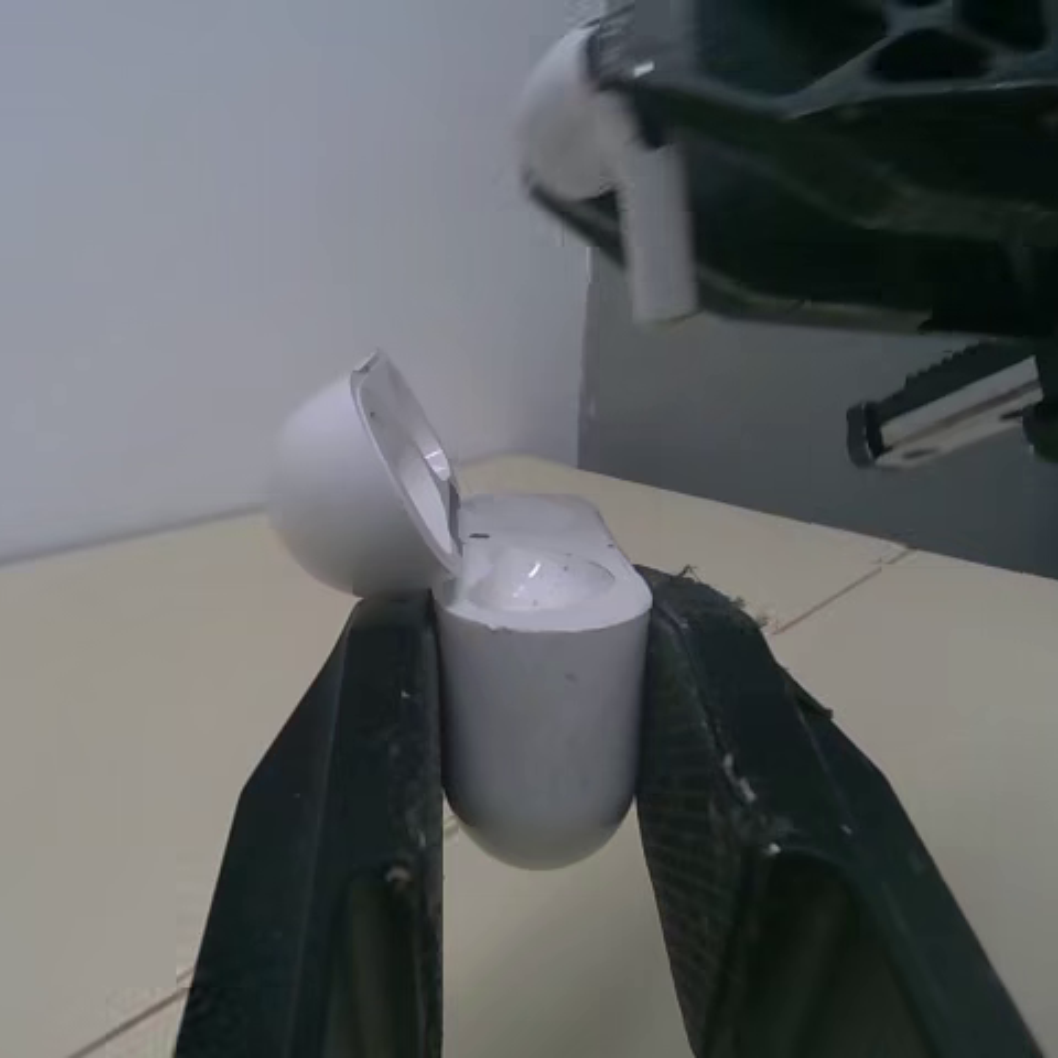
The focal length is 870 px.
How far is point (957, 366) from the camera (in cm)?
12.2
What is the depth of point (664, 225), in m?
0.089
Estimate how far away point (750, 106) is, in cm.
7.4
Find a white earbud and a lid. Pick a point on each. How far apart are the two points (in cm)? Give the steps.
White earbud: at (587, 148), depth ≈ 9.1 cm
Lid: at (362, 501), depth ≈ 8.1 cm
Offset in the image plane ≈ 4.4 cm
Depth offset = 9.1 − 8.1 = 1.0 cm
Distance = √(offset in the image plane² + depth offset²) = √(4.4² + 1.0²) = 4.5 cm
